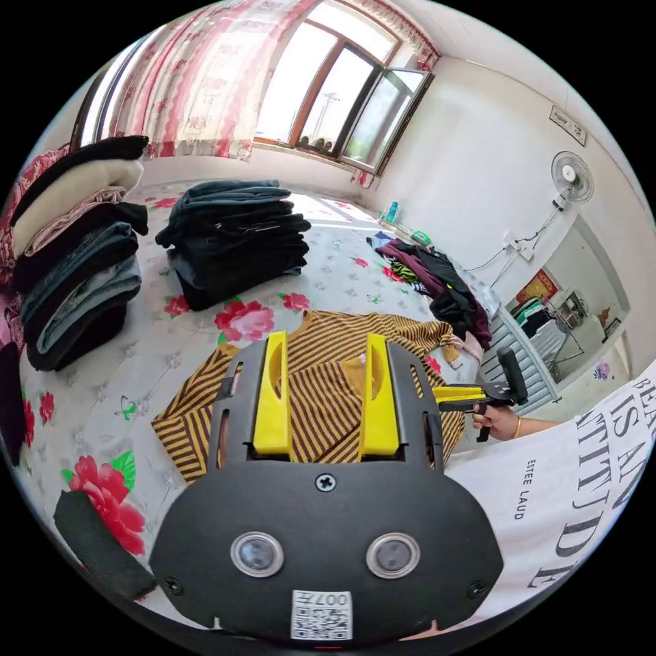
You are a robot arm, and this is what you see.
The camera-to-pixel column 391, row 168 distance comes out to 5.2 ft.
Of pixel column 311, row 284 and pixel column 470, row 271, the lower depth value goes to pixel column 311, row 284.
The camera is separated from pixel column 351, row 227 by 4.1 ft.
